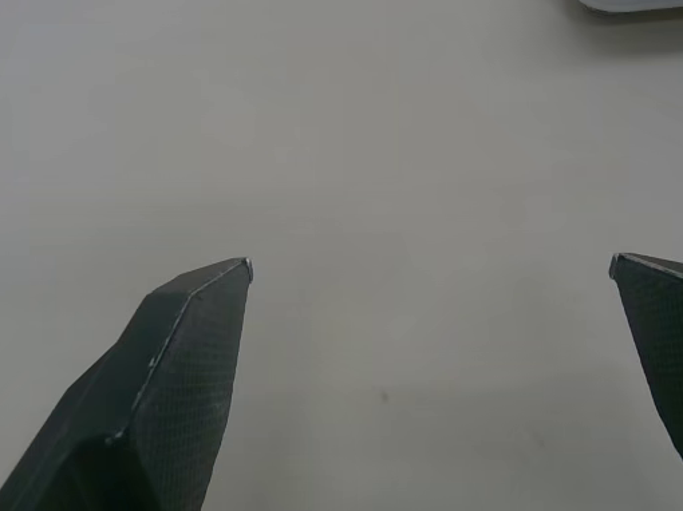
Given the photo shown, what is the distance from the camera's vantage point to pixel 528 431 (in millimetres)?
105

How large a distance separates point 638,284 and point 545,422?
3.4cm

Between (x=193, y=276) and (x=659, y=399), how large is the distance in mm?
78

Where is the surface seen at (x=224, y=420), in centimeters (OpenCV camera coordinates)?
(-1.9, 2.6, 8.6)

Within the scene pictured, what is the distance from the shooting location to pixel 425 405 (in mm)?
115

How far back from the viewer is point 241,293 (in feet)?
0.319

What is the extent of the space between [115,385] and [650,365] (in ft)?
0.268

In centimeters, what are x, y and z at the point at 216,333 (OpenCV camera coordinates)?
(-1.9, 1.2, 8.3)

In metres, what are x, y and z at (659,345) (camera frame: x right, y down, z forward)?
(0.052, 0.015, 0.083)

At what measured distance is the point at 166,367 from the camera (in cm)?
6.5

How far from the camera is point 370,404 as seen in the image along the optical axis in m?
0.117

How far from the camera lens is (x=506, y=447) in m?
0.106

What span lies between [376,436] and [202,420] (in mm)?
50

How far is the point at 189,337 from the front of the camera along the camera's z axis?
72mm

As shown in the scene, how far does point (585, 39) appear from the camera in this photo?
16.0cm

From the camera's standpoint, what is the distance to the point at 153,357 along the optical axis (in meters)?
0.064
